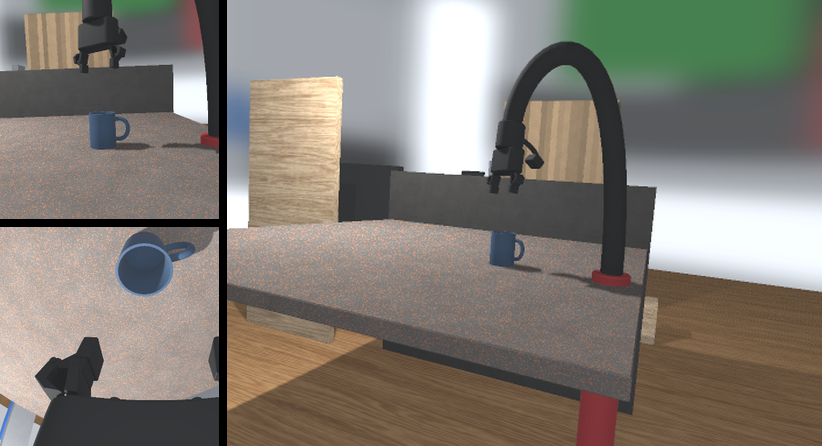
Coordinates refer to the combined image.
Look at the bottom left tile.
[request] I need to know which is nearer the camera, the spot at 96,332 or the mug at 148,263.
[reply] The mug at 148,263 is closer.
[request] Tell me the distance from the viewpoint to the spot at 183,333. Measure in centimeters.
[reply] About 34.0 cm.
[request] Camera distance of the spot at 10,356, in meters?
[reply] Roughly 0.502 m from the viewpoint.
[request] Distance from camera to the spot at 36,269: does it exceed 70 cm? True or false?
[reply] False.
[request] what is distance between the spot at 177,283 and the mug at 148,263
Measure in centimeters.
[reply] Around 6.2 cm.
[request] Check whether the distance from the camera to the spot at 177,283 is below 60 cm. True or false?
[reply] True.
